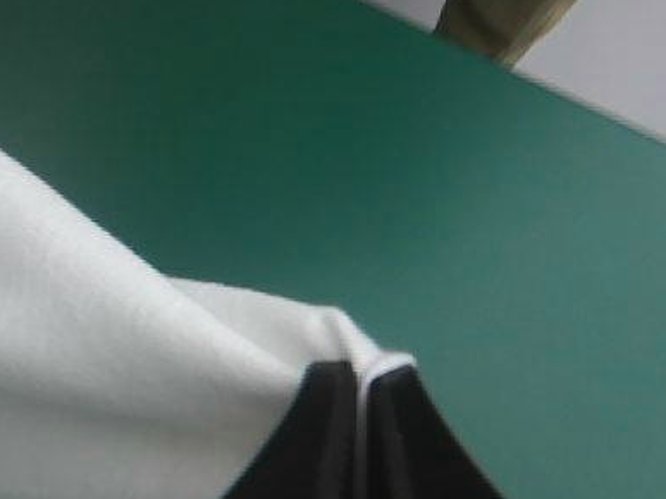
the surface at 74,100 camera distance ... 51.6cm
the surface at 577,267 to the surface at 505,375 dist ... 8.5cm
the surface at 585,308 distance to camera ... 49.3cm
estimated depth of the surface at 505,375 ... 46.9cm
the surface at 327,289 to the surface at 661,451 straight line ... 19.8cm
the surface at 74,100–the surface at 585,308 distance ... 32.8cm
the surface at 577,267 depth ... 50.5cm
